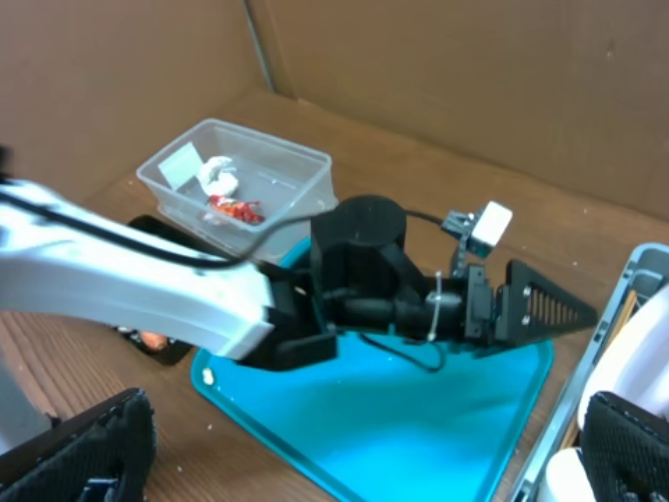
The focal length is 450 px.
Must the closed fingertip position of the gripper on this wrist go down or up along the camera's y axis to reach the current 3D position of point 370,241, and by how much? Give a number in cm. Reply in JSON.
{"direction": "up", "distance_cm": 4.1}

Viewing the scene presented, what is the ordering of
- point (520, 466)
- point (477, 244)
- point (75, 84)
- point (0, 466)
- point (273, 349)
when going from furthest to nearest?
point (75, 84) → point (520, 466) → point (477, 244) → point (273, 349) → point (0, 466)

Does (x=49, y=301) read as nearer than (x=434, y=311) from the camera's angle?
Yes

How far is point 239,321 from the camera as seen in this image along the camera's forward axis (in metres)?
0.33

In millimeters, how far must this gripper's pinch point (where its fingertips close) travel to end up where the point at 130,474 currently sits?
47

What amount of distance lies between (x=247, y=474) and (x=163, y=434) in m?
0.13

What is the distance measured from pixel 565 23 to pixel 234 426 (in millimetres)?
668

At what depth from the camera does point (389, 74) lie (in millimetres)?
833

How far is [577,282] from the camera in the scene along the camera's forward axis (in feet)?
2.01

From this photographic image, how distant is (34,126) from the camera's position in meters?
0.84

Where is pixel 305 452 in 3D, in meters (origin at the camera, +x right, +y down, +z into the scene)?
(-0.032, 0.237, 0.536)

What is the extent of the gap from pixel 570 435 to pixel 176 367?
1.663 ft

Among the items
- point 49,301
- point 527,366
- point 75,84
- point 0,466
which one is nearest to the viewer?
point 0,466

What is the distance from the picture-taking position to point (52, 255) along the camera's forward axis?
0.825 ft

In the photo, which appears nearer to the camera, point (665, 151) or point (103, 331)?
point (665, 151)

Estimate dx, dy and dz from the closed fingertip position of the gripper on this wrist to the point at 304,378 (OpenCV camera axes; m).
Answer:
(-0.045, 0.133, 0.504)

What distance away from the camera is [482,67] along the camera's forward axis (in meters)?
0.69

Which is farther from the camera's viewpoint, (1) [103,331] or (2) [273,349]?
(1) [103,331]

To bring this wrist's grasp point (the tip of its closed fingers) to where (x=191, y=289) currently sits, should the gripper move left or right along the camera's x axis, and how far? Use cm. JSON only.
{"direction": "left", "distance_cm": 10.0}

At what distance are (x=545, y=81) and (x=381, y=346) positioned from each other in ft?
1.47

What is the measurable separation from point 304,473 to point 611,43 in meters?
0.64

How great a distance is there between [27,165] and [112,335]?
0.39 meters

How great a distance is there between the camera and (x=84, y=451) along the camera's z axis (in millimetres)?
76

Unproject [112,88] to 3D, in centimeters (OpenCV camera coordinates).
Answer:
(-43.4, -31.9, 91.3)

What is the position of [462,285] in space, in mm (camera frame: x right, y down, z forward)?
(107, 28, 372)

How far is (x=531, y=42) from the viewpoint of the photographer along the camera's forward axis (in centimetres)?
60.8

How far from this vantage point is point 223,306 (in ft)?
1.04
